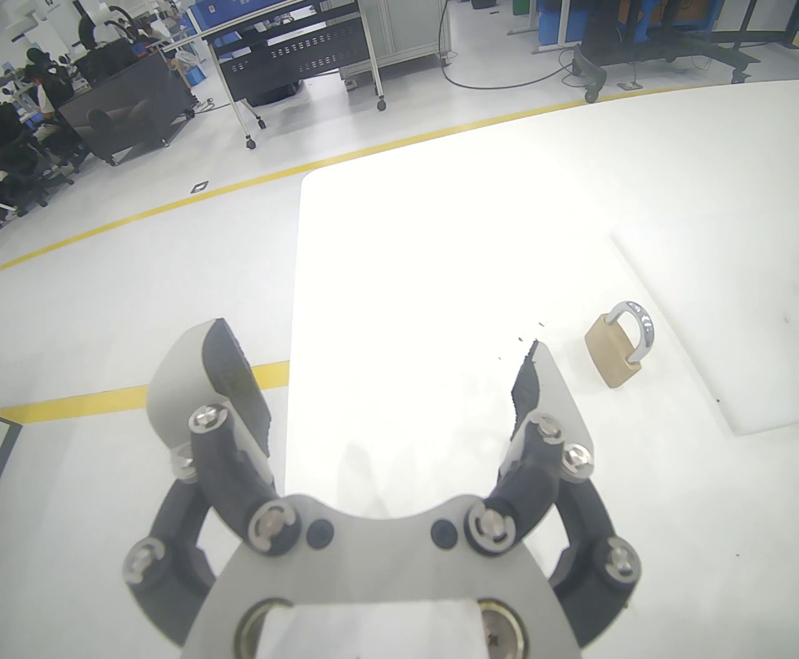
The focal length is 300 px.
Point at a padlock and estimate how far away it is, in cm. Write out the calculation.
Location: (617, 362)
Endpoints: (604, 314), (640, 368)
Size in the image = √((640 − 604)² + (368 − 314)²) = 65 px
Real size ≈ 4.2 cm
Depth = focal length × real size / size in the image = 300 × 4.2 / 65 = 19.4 cm
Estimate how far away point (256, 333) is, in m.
1.235
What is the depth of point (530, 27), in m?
2.556
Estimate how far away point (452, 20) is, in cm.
324.8
